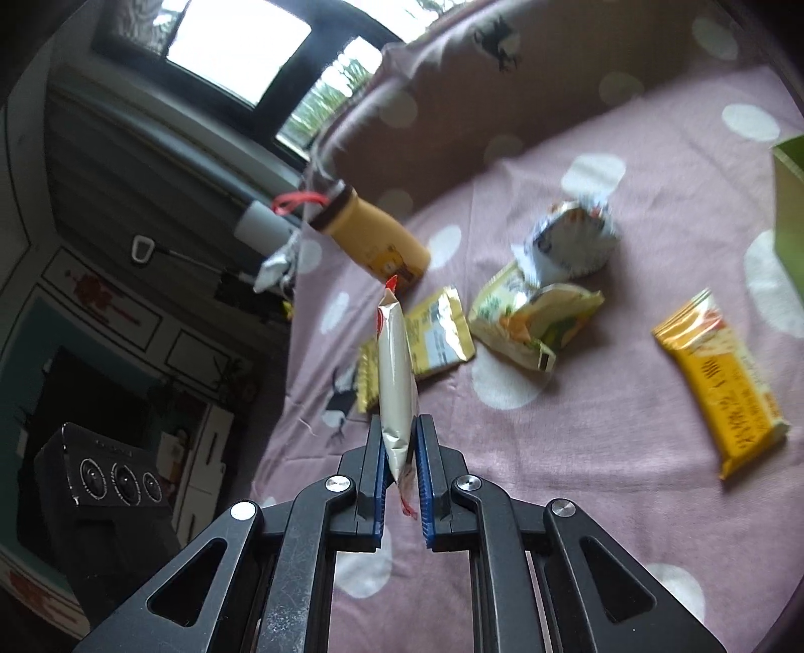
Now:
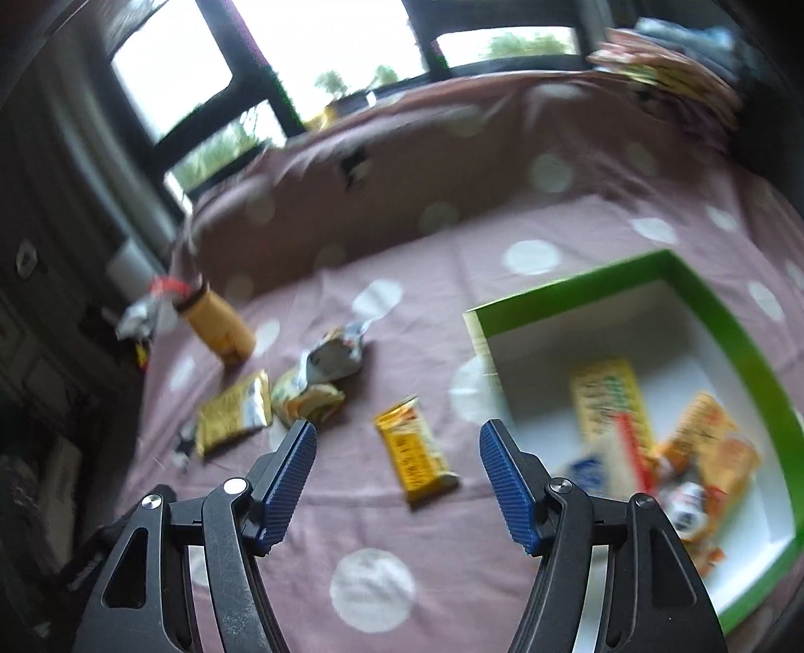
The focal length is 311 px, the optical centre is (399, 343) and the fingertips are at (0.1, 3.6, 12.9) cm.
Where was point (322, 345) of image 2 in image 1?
[554, 223]
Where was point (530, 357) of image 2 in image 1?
out of view
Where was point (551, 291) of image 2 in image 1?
out of view
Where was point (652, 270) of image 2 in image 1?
out of view
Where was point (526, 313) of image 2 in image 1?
out of view
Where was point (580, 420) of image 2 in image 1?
out of view
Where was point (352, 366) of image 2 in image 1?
[601, 254]
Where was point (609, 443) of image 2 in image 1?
out of view
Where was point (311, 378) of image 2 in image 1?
[545, 275]
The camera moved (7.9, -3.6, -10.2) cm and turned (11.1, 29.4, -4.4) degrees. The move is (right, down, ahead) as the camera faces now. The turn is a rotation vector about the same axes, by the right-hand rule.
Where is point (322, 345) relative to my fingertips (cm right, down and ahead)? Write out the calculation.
Match in image 1: (554, 223)
Lens distortion: too large to triangulate
Estimated depth ≈ 29.8 cm
Right of the camera = (x - centre x) × depth / focal length = (322 - 399) × 29.8 / 311 = -7.4 cm
Down from the camera = (y - centre y) × depth / focal length = (345 - 343) × 29.8 / 311 = 0.2 cm
Offset = (right, down, depth) - fingertips = (-7.4, 0.2, 29.8) - (0.1, 3.6, 12.9) = (-7.5, -3.4, 16.9) cm
Would closing now pinch that exact spot? no
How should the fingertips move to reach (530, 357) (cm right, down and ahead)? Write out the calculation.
Match in image 1: out of view, so can't triangulate
Estimated depth ≈ 25.2 cm
Right of the camera ≈ 11.3 cm
Down from the camera ≈ 1.2 cm
Offset = (right, down, depth) - fingertips = (11.3, 1.2, 25.2) - (0.1, 3.6, 12.9) = (11.2, -2.4, 12.3) cm
Would closing now pinch that exact spot? no
